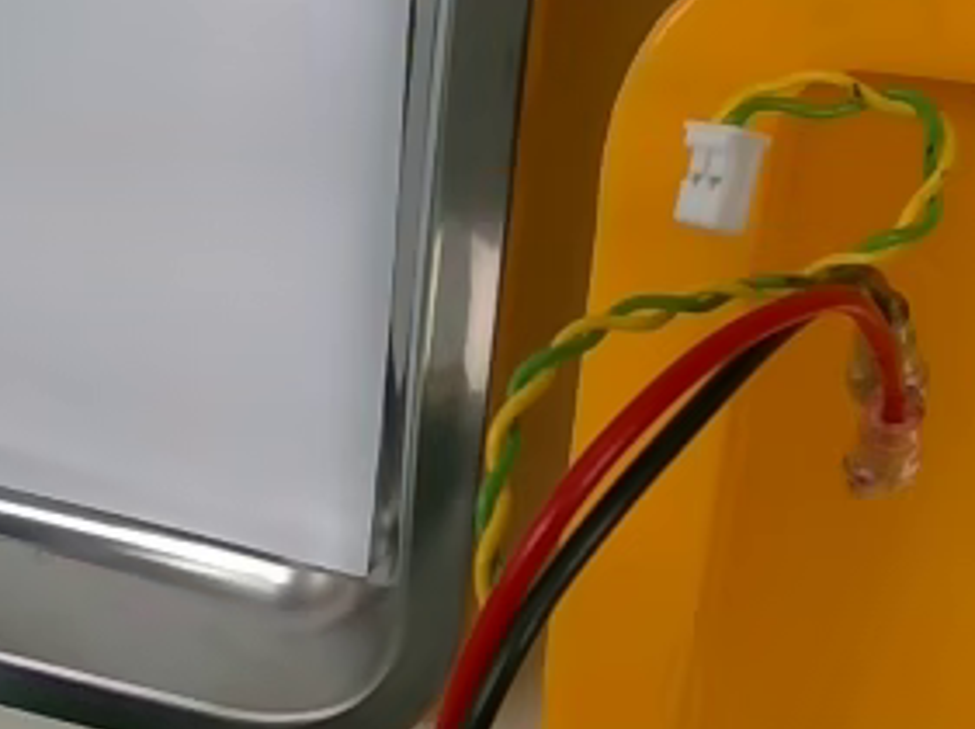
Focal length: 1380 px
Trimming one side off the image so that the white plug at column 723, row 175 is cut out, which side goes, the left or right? Right.
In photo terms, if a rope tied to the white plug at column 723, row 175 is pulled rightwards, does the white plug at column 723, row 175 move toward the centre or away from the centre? Away from the centre.
